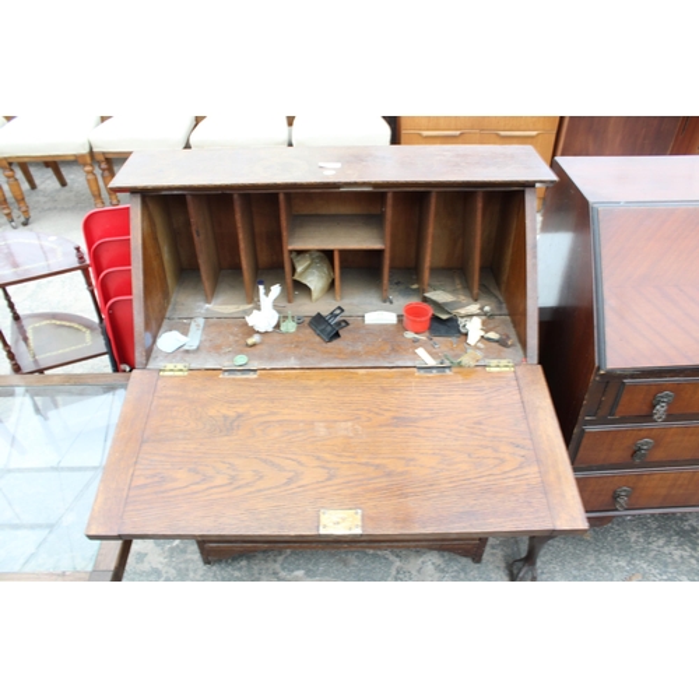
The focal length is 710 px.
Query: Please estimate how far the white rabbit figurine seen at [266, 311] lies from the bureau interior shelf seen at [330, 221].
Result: Around 0.2 m.
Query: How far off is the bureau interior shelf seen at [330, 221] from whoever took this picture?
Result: Around 1.4 m.
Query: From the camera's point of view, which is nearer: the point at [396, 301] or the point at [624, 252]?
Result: The point at [624, 252].
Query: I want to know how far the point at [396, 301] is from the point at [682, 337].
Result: Around 0.5 m.
